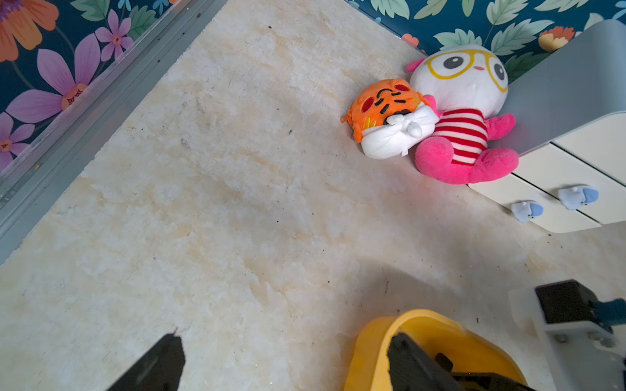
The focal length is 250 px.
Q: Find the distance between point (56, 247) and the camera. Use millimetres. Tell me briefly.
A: The camera sees point (56, 247) at a depth of 214 mm.
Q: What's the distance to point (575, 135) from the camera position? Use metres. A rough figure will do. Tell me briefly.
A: In camera coordinates, point (575, 135) has a depth of 0.29 m.
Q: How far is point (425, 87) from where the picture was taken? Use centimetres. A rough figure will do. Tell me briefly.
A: Point (425, 87) is at a depth of 37 cm.
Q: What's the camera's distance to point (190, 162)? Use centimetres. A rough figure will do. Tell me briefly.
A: The estimated depth of point (190, 162) from the camera is 28 cm.
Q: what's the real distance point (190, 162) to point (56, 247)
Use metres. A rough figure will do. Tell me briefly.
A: The direct distance between point (190, 162) and point (56, 247) works out to 0.14 m.
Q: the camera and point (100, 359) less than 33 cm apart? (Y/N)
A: Y
